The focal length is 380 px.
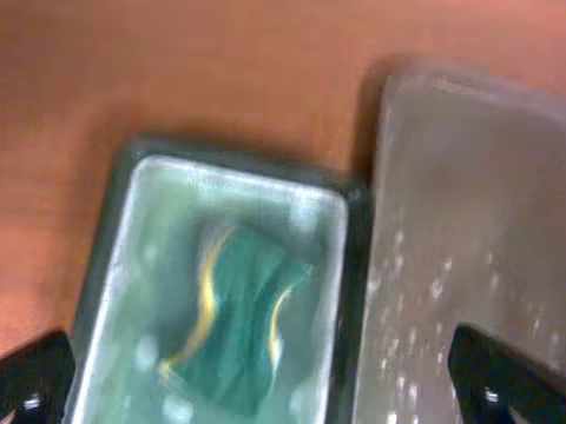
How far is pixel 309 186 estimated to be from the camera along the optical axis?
314 mm

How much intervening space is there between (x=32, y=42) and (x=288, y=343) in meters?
0.315

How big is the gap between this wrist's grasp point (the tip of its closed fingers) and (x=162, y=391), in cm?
20.6

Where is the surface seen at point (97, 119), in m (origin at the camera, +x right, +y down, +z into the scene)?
(-0.148, -0.074, 0.297)

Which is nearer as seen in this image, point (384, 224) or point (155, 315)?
point (155, 315)

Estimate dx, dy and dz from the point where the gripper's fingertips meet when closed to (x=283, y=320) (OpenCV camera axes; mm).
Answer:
(6, 49, 195)

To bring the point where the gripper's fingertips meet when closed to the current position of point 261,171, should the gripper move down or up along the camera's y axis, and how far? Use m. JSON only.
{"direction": "up", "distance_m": 0.066}

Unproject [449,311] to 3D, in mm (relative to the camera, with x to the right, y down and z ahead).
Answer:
(139, 83, 325)

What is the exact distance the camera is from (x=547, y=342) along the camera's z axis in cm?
33.9

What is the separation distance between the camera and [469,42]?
0.396 m

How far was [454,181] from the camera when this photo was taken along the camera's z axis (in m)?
0.354

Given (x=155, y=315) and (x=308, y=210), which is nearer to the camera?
(x=155, y=315)

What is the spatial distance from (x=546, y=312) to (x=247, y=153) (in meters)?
0.297

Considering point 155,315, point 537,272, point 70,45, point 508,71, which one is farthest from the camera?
point 508,71

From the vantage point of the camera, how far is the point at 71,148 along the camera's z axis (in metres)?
0.287

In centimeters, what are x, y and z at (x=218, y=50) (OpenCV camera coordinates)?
(-5.7, -14.3, 33.4)

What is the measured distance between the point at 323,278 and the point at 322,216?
1.96 inches

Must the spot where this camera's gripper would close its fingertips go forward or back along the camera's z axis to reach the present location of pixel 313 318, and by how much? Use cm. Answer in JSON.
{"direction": "forward", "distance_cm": 20.0}

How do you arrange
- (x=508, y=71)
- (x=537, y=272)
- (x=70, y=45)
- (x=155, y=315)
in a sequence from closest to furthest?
(x=155, y=315) < (x=70, y=45) < (x=537, y=272) < (x=508, y=71)

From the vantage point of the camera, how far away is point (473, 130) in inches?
14.62

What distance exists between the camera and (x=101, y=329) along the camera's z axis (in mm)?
261

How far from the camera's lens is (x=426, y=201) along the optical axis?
1.126 feet

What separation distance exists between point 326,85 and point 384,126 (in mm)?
65

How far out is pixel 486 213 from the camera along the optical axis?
35.4cm

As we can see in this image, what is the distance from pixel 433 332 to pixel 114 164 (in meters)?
0.287

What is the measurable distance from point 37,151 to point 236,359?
21.5cm
